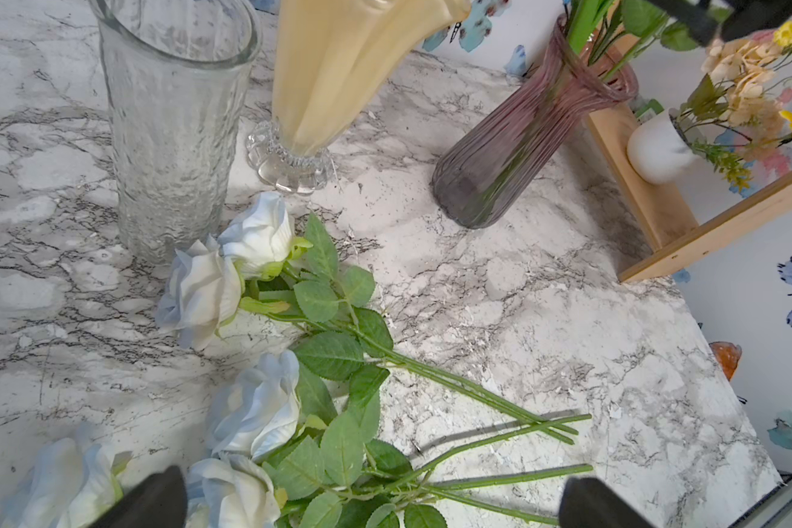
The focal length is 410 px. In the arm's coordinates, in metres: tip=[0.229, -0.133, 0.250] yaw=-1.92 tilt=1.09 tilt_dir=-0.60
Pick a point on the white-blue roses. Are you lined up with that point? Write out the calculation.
White-blue roses: at (253, 406)
Spot straight below the gripper: (242, 518)
Error right in the image ≈ -0.002 m
Error up in the image ≈ 0.057 m
Image right, in the arm's axes = (cos(yaw), sin(yaw)) = (cos(-1.92), sin(-1.92)) = (-0.342, -0.940)
Image up, in the arm's axes = (-sin(yaw), cos(yaw)) = (0.940, -0.342)
Move = error right · image right + error up · image up = -0.002 · (-0.342, -0.940) + 0.057 · (0.940, -0.342) = (0.054, -0.018) m
Goal = tip + move = (0.229, -0.133) + (0.054, -0.018) = (0.283, -0.151) m
Length of the move = √(0.054² + (-0.018)²) = 0.057 m
Lined up (within 0.02 m)? 0.057 ≥ 0.02, so no
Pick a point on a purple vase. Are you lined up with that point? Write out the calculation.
Purple vase: at (521, 146)
Spot straight below the gripper: (242, 518)
Error right in the image ≈ 0.213 m
Error up in the image ≈ 0.302 m
Image right, in the arm's axes = (cos(yaw), sin(yaw)) = (cos(-1.92), sin(-1.92)) = (-0.342, -0.940)
Image up, in the arm's axes = (-sin(yaw), cos(yaw)) = (0.940, -0.342)
Move = error right · image right + error up · image up = 0.213 · (-0.342, -0.940) + 0.302 · (0.940, -0.342) = (0.211, -0.304) m
Goal = tip + move = (0.229, -0.133) + (0.211, -0.304) = (0.440, -0.437) m
Length of the move = √(0.211² + (-0.304)²) = 0.370 m
Lined up (within 0.02 m)? 0.370 ≥ 0.02, so no
